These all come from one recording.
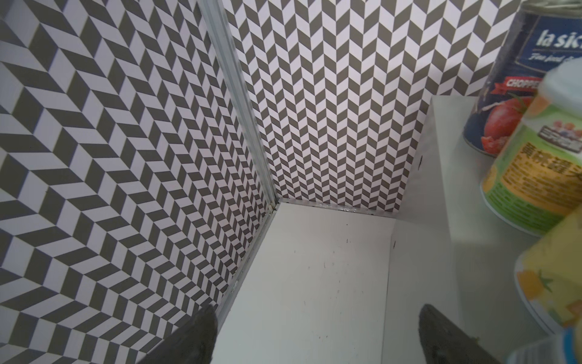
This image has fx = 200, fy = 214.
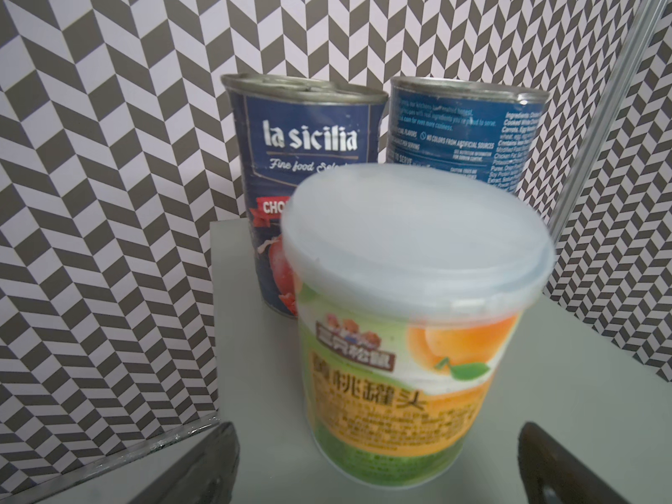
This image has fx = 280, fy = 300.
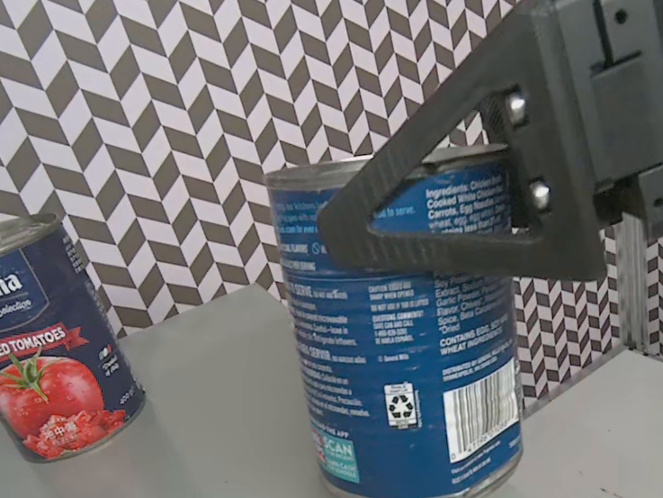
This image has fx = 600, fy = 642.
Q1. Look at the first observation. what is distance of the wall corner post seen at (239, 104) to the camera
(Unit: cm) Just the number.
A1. 50.0

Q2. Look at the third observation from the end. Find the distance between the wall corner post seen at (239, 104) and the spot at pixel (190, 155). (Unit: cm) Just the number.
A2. 17.9

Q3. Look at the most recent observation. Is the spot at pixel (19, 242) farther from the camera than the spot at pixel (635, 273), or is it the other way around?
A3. spot at pixel (635, 273)

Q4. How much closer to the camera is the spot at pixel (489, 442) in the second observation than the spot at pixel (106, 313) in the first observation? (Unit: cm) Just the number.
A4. 18.9

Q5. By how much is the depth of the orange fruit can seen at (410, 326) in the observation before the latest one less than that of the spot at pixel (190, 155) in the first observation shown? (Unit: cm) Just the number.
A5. 35.2

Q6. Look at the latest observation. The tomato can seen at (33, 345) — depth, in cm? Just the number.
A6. 33.2

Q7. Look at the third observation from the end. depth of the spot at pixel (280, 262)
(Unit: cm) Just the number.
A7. 54.6

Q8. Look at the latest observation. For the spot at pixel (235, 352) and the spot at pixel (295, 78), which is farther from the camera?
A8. spot at pixel (295, 78)

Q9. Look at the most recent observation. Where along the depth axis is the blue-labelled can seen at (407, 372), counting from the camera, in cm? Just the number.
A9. 20.2

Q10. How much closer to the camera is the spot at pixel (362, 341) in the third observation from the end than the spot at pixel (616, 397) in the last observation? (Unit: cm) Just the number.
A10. 38.6

